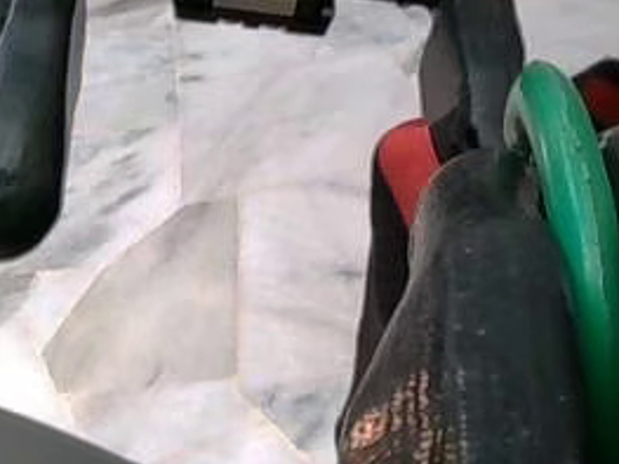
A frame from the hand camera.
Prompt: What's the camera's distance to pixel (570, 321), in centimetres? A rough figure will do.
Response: 6 centimetres

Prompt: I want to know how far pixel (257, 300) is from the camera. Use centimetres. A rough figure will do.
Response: 125 centimetres

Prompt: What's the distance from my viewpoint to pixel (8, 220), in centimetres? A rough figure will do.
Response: 15 centimetres

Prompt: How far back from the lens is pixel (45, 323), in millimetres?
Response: 1318 millimetres

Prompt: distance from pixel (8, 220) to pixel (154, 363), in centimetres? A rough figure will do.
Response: 109 centimetres

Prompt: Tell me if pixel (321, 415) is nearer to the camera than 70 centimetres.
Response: No

